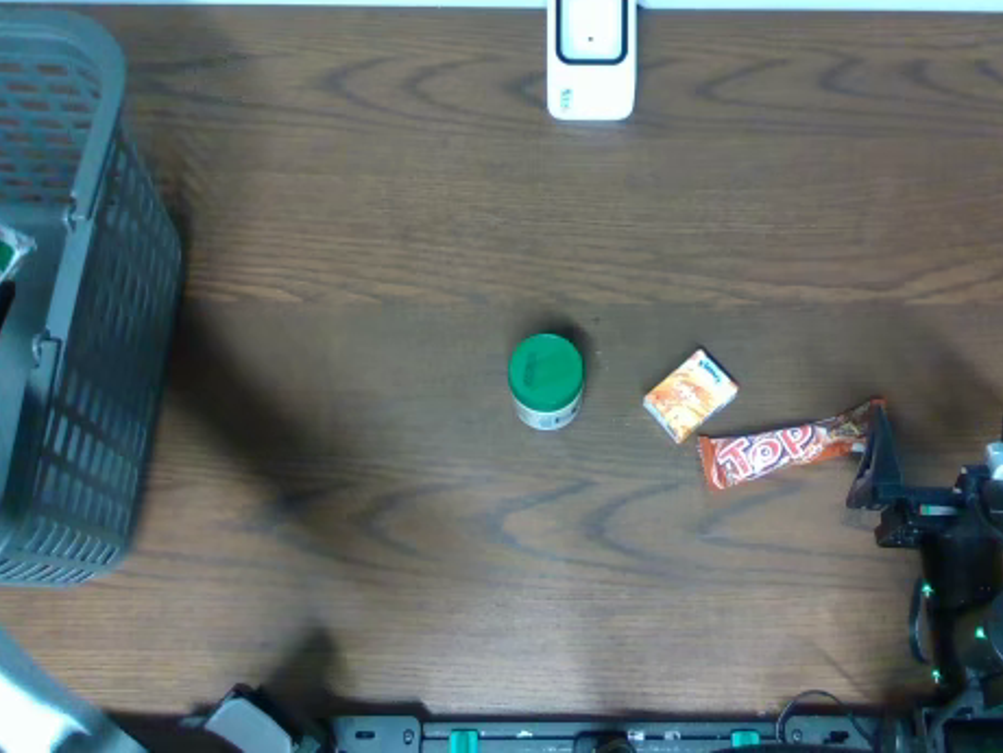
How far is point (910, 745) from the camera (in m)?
0.700
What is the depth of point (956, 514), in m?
0.689
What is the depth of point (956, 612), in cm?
67.3
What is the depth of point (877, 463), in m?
0.709
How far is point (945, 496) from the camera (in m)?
0.695
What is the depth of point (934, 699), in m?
0.711
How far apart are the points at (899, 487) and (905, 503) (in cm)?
1.1
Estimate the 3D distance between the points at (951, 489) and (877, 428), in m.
0.072
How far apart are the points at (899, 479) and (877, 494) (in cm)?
1.9
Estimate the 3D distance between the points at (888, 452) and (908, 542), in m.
0.073
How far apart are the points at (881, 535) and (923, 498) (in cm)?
5.4
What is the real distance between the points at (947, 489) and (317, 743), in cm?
49.1
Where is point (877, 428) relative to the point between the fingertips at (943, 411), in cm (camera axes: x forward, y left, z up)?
-1.5, 5.5, -1.2
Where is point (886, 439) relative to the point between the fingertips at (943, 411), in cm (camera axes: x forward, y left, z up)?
-3.4, 5.4, -1.9
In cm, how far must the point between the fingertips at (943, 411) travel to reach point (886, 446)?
7.2
